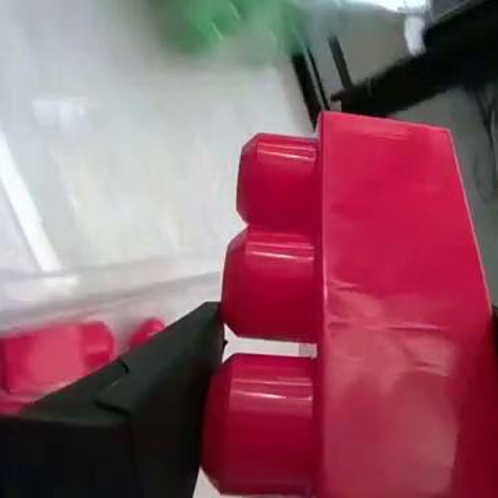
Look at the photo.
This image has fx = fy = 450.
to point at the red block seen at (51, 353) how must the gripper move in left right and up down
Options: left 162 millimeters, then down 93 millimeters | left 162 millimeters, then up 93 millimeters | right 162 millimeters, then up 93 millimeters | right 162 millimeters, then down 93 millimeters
left 162 millimeters, then down 93 millimeters
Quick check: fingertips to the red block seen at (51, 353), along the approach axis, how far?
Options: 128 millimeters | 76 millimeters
128 millimeters
